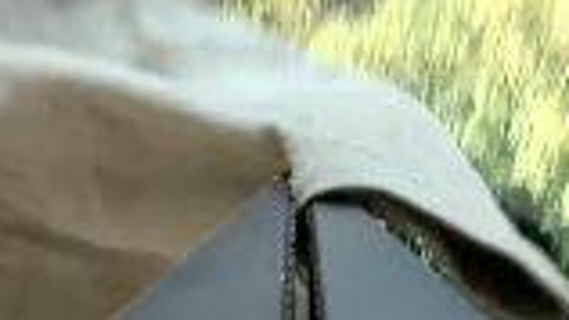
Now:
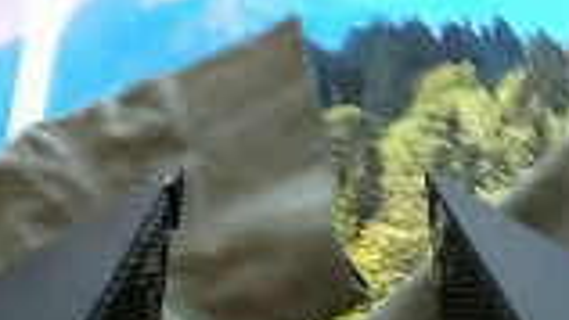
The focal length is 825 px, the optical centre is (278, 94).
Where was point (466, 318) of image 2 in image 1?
on the gripper
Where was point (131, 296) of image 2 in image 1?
on the gripper
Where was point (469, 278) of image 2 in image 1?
on the gripper
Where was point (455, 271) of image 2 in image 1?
on the gripper
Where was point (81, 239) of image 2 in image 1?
on the gripper
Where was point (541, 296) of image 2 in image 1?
on the gripper
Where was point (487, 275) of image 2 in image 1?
on the gripper
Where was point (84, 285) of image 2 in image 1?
on the gripper
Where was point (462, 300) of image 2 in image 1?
on the gripper
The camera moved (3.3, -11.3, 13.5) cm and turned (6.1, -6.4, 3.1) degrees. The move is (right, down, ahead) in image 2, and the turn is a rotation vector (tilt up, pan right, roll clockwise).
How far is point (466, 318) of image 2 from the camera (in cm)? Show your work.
Match in image 1: it moves with the camera, so can't triangulate
Depth by eye ≈ 14.3 cm
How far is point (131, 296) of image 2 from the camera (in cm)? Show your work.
Match in image 1: it moves with the camera, so can't triangulate
Depth by eye ≈ 14.0 cm
